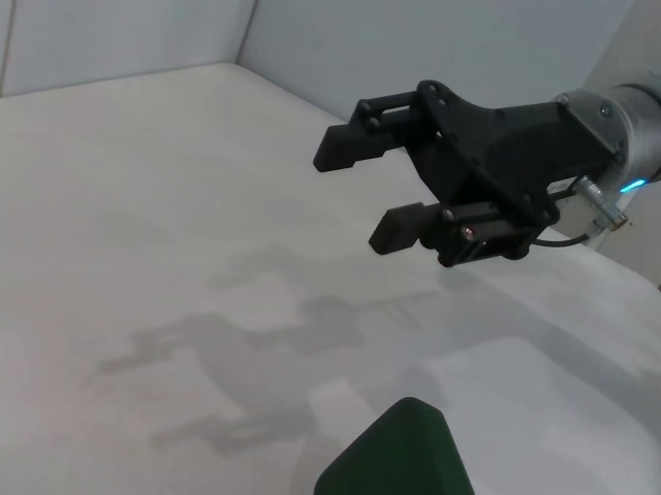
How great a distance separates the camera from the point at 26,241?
359mm

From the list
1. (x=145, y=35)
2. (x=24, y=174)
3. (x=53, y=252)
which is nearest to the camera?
(x=53, y=252)

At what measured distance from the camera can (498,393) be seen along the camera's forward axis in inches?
16.60

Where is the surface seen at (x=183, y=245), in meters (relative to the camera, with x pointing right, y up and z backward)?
(-0.094, 0.003, -0.420)

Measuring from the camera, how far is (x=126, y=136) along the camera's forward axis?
1.704ft

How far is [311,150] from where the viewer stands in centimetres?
67.1

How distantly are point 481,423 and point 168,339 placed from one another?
19.5 cm

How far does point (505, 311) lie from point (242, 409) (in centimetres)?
28.8

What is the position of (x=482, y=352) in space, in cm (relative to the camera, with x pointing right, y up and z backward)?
(11.5, -7.4, -45.8)

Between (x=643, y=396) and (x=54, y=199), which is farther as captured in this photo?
(x=643, y=396)

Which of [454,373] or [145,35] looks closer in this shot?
[454,373]

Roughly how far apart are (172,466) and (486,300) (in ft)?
1.097

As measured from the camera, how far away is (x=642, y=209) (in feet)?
4.935

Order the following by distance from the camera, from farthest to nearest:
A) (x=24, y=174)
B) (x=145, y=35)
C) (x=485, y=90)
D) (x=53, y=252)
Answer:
(x=485, y=90) > (x=145, y=35) > (x=24, y=174) > (x=53, y=252)

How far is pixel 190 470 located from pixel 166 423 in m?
0.027

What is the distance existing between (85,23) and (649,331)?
0.585 m

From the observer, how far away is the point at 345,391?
1.182 feet

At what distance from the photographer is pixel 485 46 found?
711 mm

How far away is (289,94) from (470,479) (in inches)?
22.81

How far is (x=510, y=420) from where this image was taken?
402 mm

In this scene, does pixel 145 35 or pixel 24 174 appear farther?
pixel 145 35

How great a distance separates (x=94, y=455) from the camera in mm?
263

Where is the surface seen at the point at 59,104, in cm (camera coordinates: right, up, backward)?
(-21.5, 11.9, -51.7)
